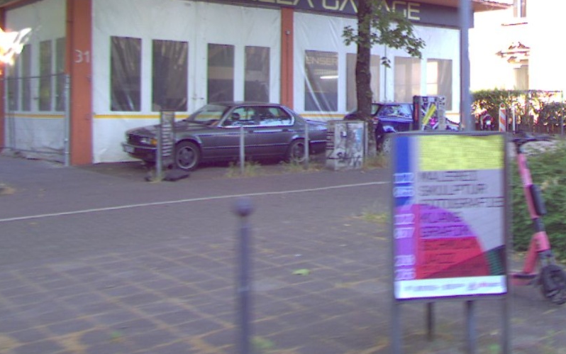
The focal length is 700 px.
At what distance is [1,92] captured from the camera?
20466 millimetres

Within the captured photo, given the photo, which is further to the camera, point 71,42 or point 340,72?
point 340,72

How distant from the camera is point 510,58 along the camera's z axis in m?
35.0

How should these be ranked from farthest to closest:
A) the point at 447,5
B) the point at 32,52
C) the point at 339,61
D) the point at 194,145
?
1. the point at 447,5
2. the point at 339,61
3. the point at 32,52
4. the point at 194,145

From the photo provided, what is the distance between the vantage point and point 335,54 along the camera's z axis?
19980mm

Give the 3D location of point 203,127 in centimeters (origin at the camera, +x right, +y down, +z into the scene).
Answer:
(-164, -102, 1514)

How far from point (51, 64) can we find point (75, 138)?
241 centimetres

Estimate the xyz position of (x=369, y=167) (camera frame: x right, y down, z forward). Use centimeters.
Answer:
(190, -20, 1527)

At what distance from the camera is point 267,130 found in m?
16.0

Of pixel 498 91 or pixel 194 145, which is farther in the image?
pixel 498 91

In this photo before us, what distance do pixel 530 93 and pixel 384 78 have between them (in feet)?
39.3

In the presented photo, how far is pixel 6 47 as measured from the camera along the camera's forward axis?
66.4ft

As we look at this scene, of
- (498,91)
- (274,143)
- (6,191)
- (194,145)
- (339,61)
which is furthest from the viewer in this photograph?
(498,91)

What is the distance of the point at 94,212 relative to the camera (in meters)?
9.69

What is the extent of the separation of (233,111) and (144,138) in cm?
197

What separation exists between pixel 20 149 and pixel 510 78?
973 inches

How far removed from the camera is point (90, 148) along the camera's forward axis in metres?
16.4

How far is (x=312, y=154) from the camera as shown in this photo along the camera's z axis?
18.5m

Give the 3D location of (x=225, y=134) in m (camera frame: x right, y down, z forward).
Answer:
(-1.21, -0.89, 15.32)

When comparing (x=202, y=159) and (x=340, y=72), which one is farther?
(x=340, y=72)

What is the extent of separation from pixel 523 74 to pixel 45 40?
1007 inches

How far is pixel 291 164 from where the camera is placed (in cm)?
1505

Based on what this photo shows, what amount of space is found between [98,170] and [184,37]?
4.09 metres
